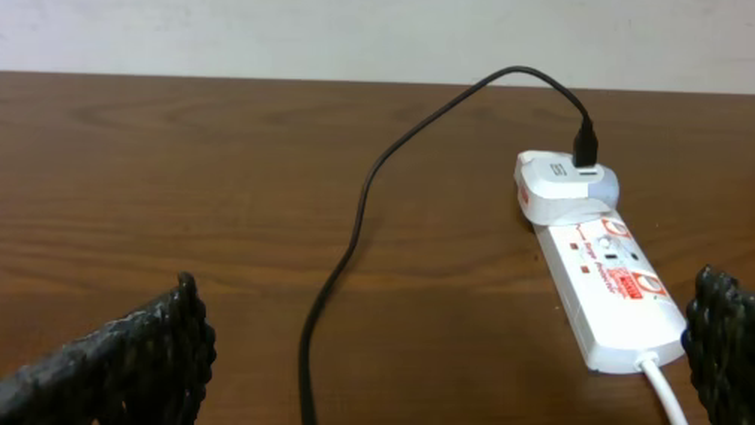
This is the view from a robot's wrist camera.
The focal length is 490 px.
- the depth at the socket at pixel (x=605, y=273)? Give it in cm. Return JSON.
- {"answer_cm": 30.5}
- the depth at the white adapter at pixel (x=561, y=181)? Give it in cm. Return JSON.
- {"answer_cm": 33.7}
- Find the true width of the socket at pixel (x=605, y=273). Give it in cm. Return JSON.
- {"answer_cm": 6.5}
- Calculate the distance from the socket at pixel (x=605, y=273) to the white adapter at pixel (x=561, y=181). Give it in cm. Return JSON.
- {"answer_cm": 6.8}
